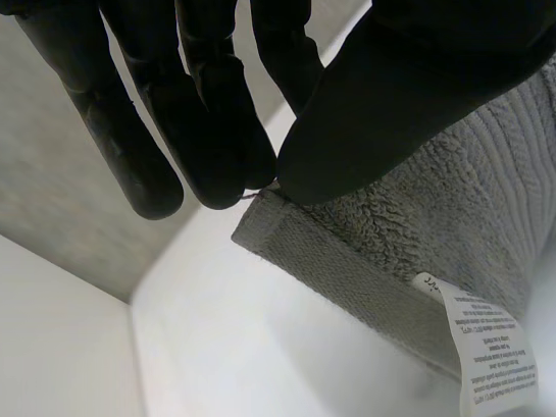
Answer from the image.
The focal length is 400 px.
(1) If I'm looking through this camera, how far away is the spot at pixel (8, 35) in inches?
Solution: In this image, the depth of the spot at pixel (8, 35) is roughly 22.8 inches.
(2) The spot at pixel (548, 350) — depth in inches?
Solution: In this image, the depth of the spot at pixel (548, 350) is roughly 9.1 inches.
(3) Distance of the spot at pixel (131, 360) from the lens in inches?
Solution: The spot at pixel (131, 360) is at a depth of 22.6 inches.
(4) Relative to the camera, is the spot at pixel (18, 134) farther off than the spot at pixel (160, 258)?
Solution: No
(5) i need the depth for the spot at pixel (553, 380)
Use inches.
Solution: In camera coordinates, the spot at pixel (553, 380) has a depth of 8.7 inches.
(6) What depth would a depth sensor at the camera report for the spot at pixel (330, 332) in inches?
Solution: The estimated depth of the spot at pixel (330, 332) from the camera is 13.7 inches.
